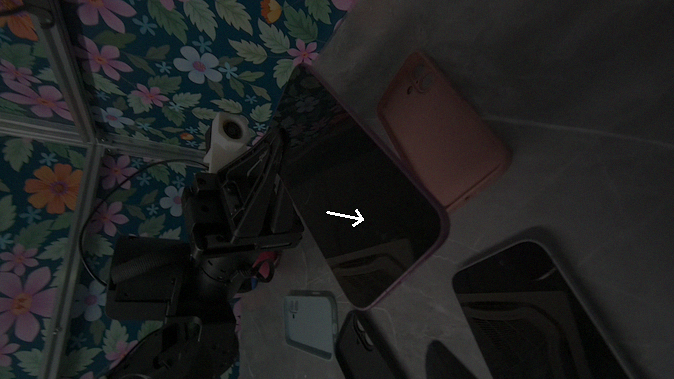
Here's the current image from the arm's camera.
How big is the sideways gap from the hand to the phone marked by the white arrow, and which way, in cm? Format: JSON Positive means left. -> {"left_cm": -2.8}
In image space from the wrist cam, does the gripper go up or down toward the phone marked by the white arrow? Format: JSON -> {"answer": "up"}
